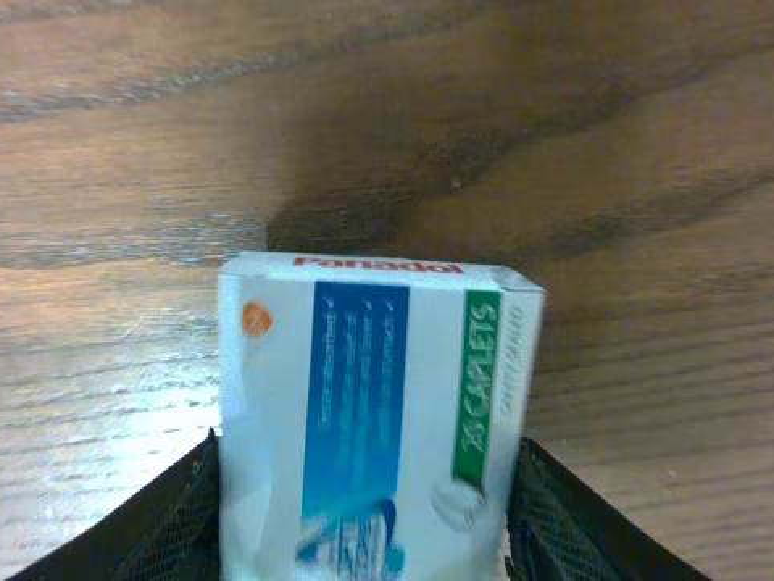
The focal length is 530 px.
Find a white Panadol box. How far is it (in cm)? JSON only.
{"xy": [378, 346], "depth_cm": 7.5}
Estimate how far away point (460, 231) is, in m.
0.108
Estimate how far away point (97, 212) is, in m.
0.108
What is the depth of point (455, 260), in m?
0.109
